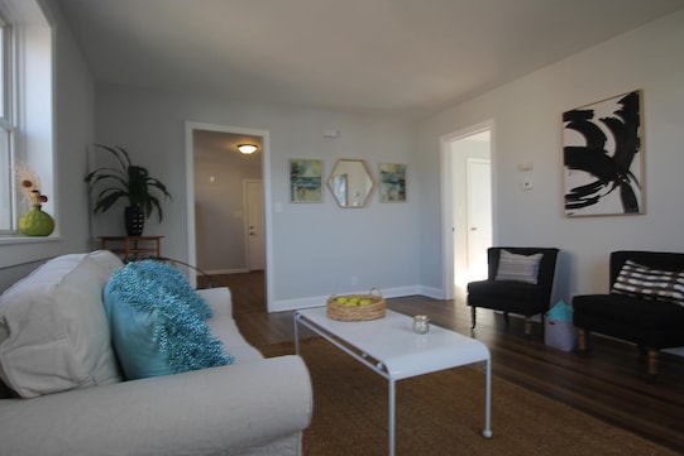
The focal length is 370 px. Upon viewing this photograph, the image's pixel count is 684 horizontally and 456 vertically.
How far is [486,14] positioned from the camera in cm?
260

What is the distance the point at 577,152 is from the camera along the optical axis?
3186mm

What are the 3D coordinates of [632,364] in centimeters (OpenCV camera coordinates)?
(197, 92, 240)

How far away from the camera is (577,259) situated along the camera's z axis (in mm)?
3195

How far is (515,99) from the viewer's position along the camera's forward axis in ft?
12.3

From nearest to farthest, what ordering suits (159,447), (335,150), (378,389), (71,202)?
(159,447) < (378,389) < (71,202) < (335,150)

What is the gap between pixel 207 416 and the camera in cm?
79

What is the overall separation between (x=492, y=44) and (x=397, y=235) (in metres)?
2.64

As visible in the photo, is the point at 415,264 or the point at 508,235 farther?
the point at 415,264

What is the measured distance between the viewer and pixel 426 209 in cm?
506

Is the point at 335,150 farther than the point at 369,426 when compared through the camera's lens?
Yes

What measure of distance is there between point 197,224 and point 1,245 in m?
6.81

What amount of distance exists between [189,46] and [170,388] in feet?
9.76

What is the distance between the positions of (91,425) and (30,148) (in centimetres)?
205

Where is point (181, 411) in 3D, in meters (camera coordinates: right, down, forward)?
(-0.34, 0.39, 0.77)

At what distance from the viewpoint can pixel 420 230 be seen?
5.20 metres

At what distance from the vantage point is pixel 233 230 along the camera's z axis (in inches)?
325

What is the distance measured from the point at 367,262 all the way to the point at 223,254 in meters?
4.43

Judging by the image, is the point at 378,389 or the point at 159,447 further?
the point at 378,389

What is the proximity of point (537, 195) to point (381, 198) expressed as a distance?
199 cm

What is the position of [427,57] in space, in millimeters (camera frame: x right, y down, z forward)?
(755, -1487, 3238)

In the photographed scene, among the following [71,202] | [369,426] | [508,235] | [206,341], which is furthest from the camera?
[508,235]

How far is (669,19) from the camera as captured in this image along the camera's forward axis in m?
2.61
